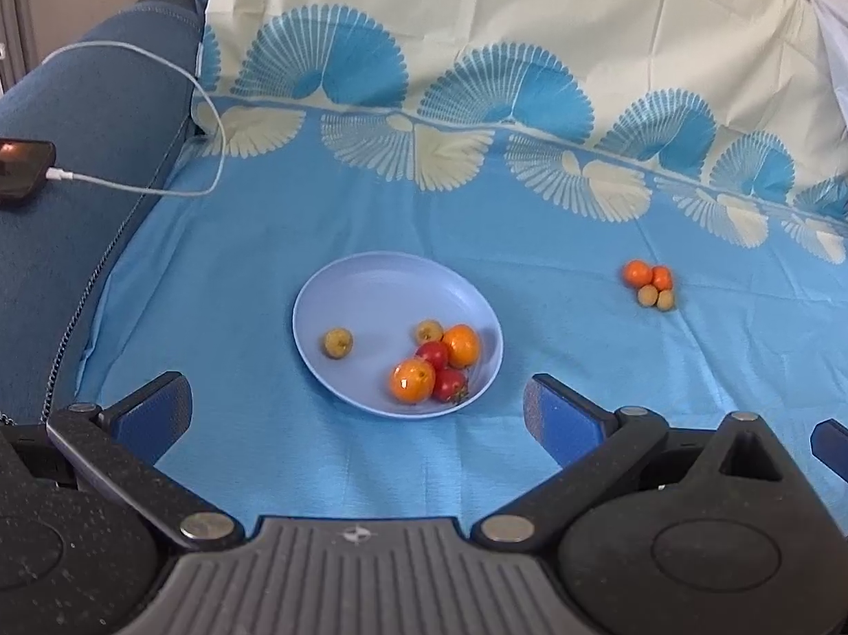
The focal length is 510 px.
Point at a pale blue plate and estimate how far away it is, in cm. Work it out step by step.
Pixel: (376, 295)
Edges: (297, 298), (497, 371)
Size in the image = sqrt((497 - 297)^2 + (371 - 298)^2) = 213 px
True size: about 19.2 cm
Depth = focal length * true size / size in the image = 510 * 19.2 / 213 = 46.0 cm
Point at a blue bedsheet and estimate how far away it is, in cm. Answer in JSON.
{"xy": [774, 329], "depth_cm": 53.6}
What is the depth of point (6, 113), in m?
0.391
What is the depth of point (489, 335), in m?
0.468
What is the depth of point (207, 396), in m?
0.397
